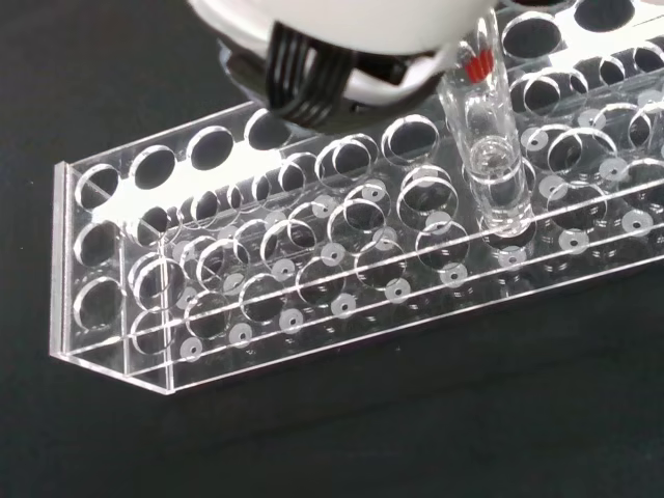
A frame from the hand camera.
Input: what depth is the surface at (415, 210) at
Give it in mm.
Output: 258
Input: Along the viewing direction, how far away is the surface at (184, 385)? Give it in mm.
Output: 280
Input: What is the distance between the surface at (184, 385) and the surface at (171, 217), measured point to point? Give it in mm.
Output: 81
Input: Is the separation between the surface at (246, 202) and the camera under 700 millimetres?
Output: Yes.
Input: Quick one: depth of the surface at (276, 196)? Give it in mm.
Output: 290
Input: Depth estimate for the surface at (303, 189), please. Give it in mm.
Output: 286
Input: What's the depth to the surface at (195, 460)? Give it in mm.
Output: 268
